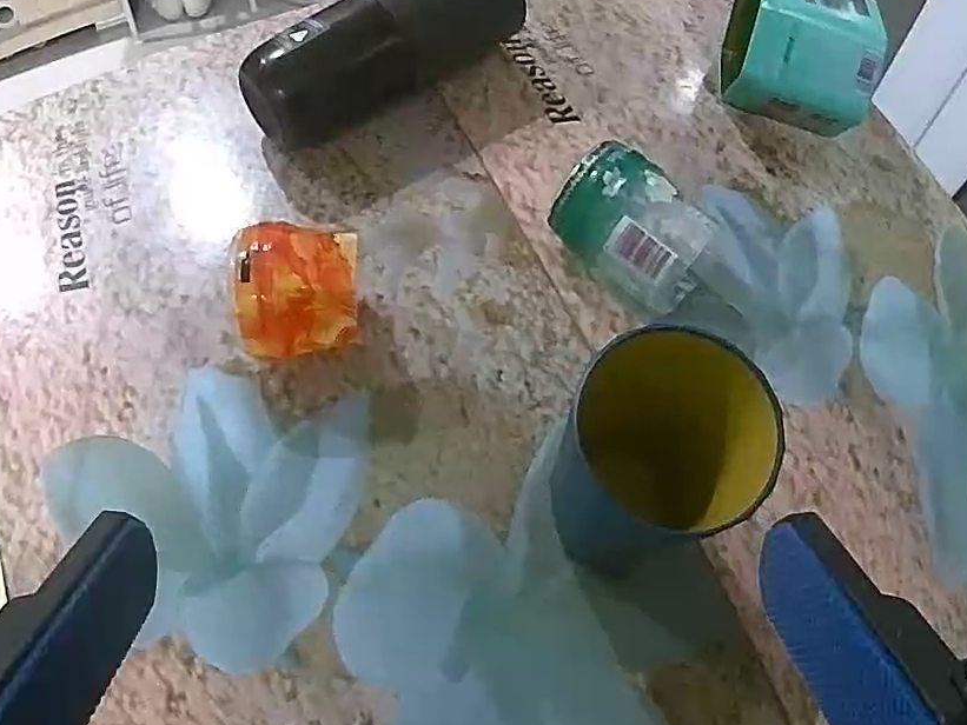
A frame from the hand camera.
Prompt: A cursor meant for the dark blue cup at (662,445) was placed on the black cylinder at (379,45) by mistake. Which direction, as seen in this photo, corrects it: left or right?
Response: Right

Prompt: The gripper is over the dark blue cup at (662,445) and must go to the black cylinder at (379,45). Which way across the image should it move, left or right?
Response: Left

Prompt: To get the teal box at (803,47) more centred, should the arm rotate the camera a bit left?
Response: No

